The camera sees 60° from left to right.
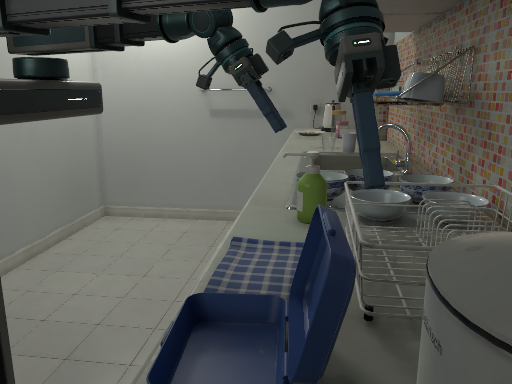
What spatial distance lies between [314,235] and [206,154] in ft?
11.247

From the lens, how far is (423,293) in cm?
71.3

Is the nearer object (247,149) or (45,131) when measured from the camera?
(45,131)

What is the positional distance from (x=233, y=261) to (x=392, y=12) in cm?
123.8

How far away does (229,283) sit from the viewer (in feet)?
2.428

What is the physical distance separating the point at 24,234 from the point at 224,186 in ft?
5.422

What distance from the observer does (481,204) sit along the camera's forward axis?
1083mm

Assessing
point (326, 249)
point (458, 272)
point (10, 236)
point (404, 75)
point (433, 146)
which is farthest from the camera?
point (10, 236)

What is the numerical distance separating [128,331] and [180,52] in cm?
247.0

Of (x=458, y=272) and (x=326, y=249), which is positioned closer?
(x=458, y=272)

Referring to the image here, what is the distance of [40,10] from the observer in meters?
0.633

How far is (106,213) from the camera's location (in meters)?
4.205

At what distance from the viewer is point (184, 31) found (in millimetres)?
850

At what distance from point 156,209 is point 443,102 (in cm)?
321.8

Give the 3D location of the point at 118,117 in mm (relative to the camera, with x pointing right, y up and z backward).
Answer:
(-1244, 674, -3990)

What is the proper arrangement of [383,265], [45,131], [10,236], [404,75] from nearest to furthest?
[383,265] → [404,75] → [10,236] → [45,131]

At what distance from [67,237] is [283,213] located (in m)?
2.921

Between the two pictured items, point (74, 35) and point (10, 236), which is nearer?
point (74, 35)

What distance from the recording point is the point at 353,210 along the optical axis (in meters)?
0.734

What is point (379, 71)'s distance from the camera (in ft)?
1.430

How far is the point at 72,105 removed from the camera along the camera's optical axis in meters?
1.097

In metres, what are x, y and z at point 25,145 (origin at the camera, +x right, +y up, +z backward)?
(-1.601, 0.323, -3.063)

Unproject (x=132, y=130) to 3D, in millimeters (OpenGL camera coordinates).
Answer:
(-1120, 558, -3999)
